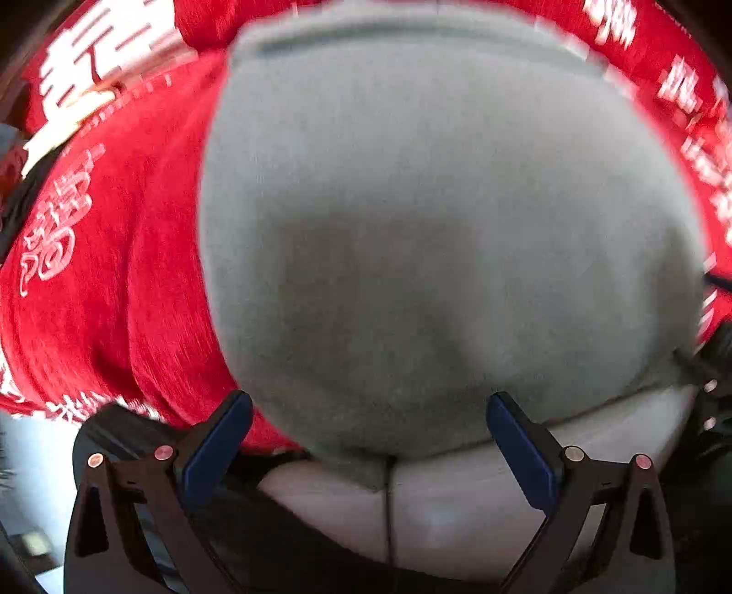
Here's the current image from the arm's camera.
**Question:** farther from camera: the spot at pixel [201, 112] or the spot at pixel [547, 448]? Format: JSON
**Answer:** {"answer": "spot at pixel [201, 112]"}

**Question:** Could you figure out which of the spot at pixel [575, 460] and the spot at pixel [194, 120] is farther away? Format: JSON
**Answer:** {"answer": "spot at pixel [194, 120]"}

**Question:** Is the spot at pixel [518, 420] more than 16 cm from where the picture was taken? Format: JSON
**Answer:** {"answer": false}

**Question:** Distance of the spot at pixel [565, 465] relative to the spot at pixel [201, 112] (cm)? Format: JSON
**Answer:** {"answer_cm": 29.9}

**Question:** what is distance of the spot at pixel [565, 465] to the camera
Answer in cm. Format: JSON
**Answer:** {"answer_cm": 5.5}

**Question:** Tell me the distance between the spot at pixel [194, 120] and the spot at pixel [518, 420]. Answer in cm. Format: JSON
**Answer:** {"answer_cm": 27.9}

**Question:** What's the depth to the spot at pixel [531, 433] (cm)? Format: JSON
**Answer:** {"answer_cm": 7.2}

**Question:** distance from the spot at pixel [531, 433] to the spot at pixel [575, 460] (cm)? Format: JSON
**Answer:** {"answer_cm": 1.9}

